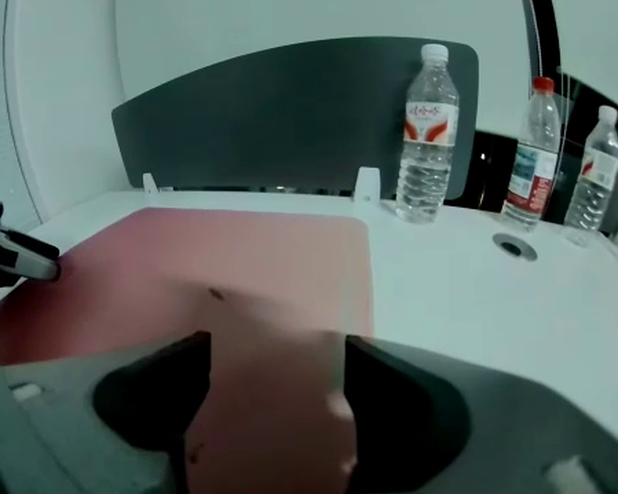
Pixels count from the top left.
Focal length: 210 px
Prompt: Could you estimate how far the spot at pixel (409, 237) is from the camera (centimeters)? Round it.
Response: 25 centimeters

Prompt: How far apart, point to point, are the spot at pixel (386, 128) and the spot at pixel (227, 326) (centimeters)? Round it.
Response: 32 centimeters

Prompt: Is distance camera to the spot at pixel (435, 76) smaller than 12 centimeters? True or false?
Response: False

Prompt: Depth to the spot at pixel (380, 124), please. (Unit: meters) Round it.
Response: 0.27 meters

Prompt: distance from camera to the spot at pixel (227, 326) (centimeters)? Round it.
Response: 14 centimeters

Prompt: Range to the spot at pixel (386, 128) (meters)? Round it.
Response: 0.27 meters

